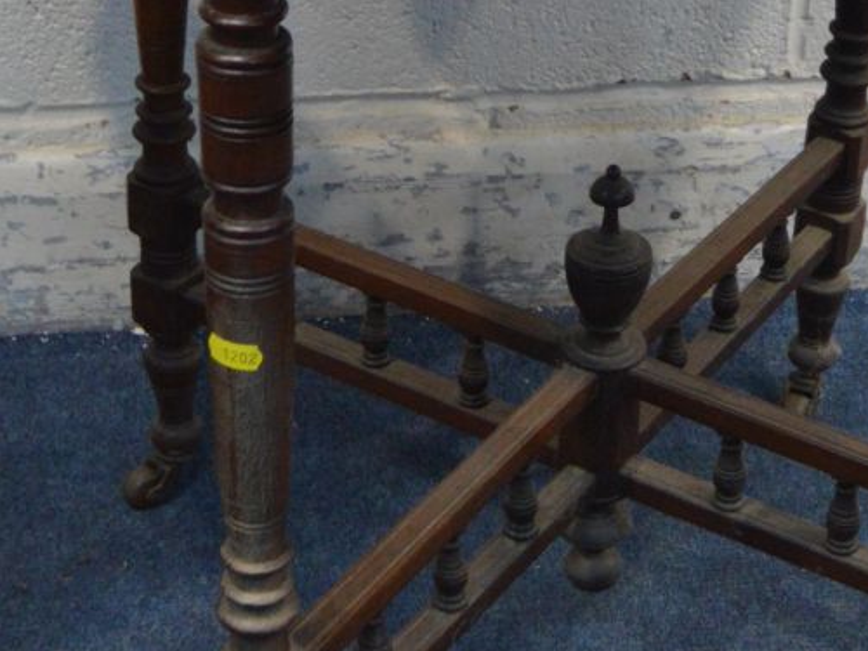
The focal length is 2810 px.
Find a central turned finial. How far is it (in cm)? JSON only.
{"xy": [606, 275], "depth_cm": 166.1}
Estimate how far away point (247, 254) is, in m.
1.272
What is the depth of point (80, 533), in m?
1.796
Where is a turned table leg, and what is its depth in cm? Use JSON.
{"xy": [250, 368], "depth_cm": 130.8}
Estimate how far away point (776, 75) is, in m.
2.046
